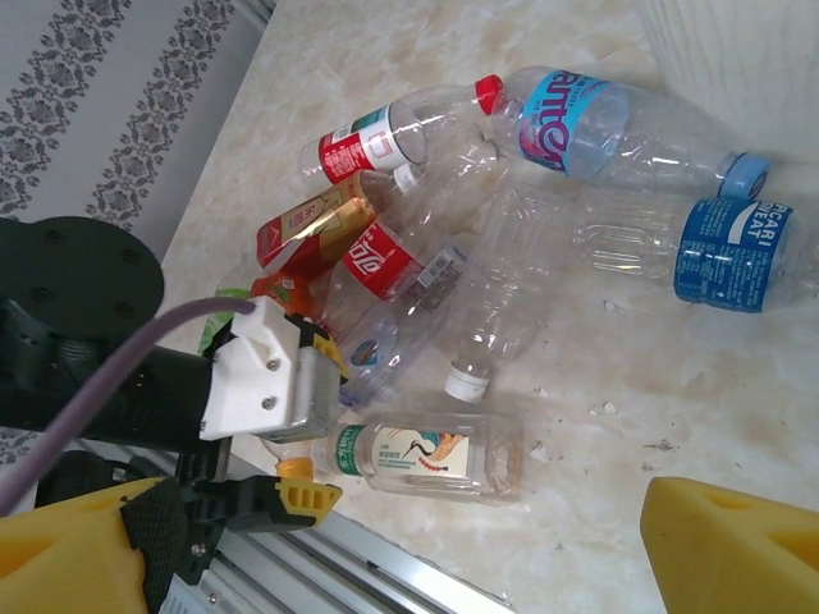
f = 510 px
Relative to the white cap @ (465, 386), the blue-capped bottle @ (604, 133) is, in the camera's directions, 9 centimeters right, 18 centimeters up and 3 centimeters back.
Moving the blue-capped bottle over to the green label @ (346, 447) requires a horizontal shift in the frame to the left.
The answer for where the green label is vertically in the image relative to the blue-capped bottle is down.
